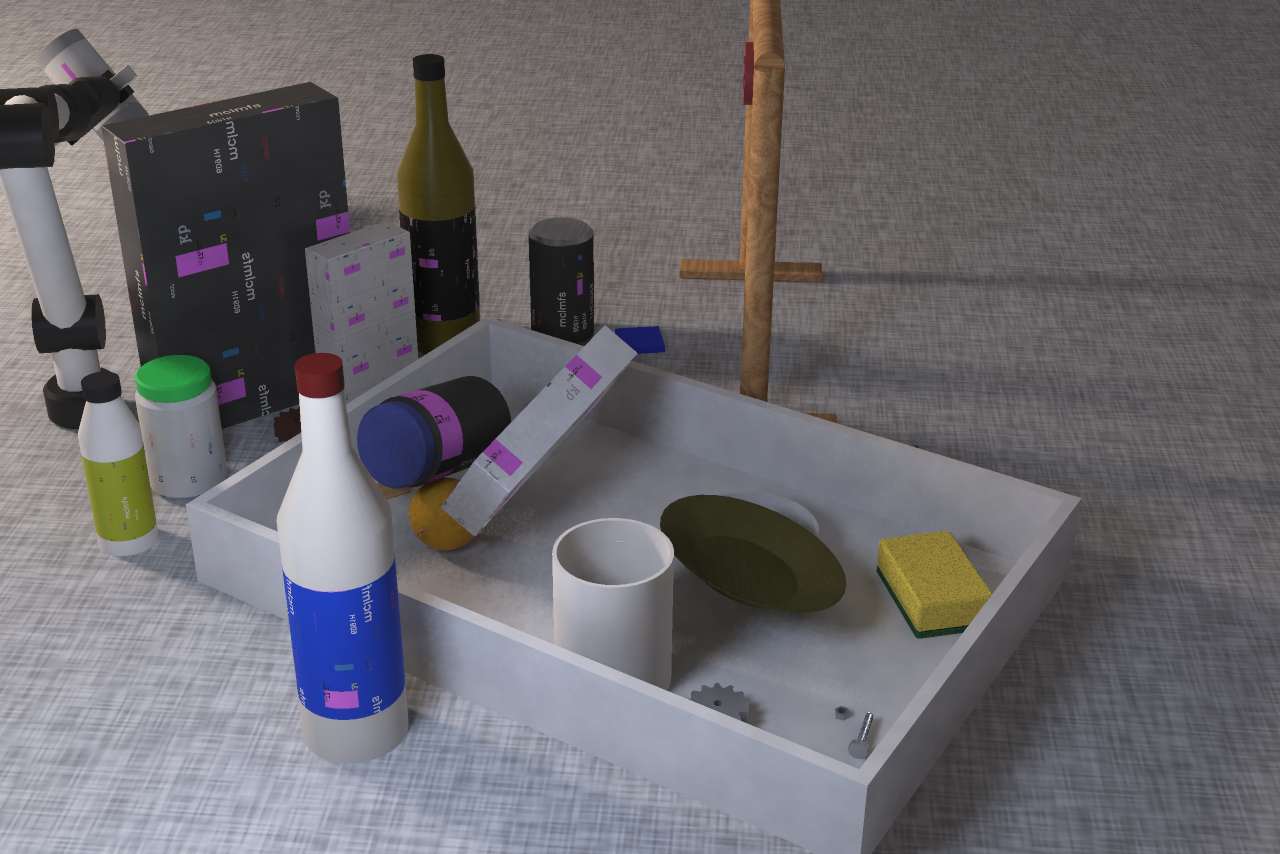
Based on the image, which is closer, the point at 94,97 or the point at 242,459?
the point at 242,459

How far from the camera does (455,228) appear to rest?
164.2 cm

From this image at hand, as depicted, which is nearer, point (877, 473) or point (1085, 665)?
point (1085, 665)

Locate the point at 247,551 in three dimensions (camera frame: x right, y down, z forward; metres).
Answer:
(-0.309, 0.098, 1.308)

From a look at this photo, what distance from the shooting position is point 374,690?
1152mm

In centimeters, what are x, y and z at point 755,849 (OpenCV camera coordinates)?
(7.7, 28.2, 110.7)

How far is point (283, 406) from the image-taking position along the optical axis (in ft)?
5.273

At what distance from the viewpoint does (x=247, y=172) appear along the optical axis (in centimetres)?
148.0

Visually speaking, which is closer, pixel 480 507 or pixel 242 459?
pixel 480 507

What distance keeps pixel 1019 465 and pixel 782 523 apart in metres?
0.296

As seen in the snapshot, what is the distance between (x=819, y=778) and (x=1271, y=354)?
898 mm

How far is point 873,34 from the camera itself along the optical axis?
2.665 m

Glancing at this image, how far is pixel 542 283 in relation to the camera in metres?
1.688

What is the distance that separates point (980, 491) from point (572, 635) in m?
0.392

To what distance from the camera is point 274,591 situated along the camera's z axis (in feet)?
4.304

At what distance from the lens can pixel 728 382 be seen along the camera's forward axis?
1.663m

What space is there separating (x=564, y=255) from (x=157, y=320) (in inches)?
16.00
